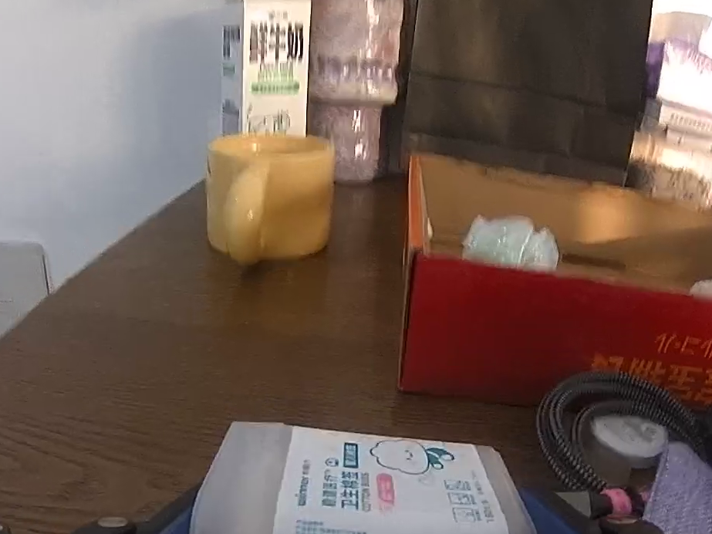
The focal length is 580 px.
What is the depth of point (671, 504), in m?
0.173
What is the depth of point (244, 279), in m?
0.371
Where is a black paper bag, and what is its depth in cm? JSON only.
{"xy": [533, 21], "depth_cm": 51.5}
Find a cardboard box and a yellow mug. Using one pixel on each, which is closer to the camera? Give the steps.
Cardboard box: pixel (486, 331), depth ≈ 24.8 cm
Yellow mug: pixel (267, 184), depth ≈ 35.4 cm
Comparison: 24.8 < 35.4
Closer to the camera: cardboard box
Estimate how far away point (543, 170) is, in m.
0.584
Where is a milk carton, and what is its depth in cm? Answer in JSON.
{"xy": [267, 14], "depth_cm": 48.0}
